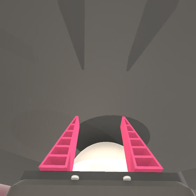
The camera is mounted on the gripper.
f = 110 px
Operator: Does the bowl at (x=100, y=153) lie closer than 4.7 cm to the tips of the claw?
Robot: No.
